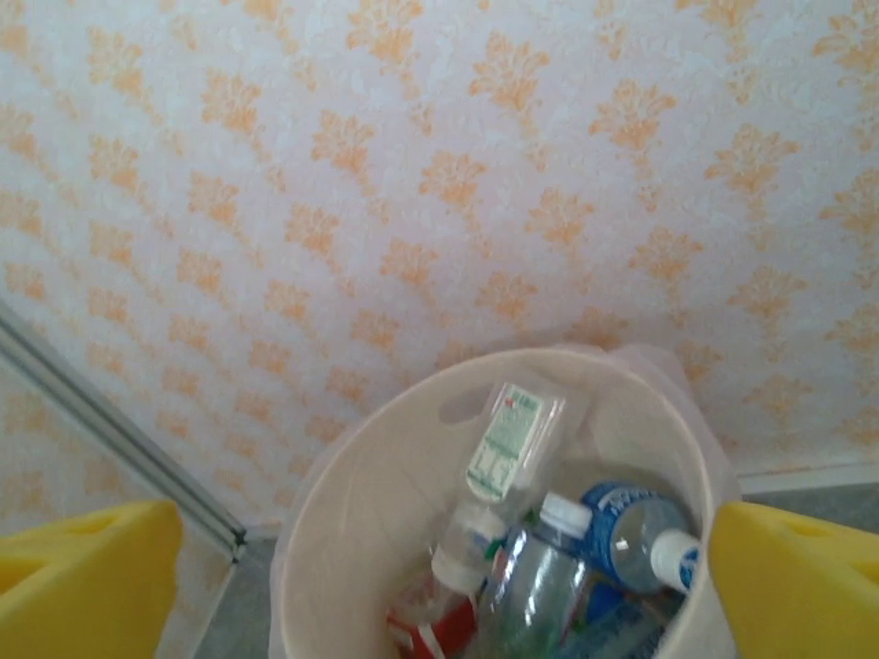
how far forward along the approach axis is the large round cream-beige plastic bin @ x=371, y=500 relative to the finger tips
(Unit: m) Roughly is fine. 0.25 meters
Homework: given the wrist camera view, must the robot's hand move up or down to point directly at the blue-topped bottle @ x=639, y=541? down
How far is the blue-topped bottle @ x=639, y=541 beyond where the jaws currently end, along the gripper axis in m? Roughly is fine. 0.17 meters
How big is the sideways gap from the hand to the blue-topped bottle @ x=639, y=541, and which way in m? Roughly is fine. right by 0.12 meters
sideways move needed to align with the large round cream-beige plastic bin @ x=371, y=500 in m? Roughly is fine. left by 0.06 meters
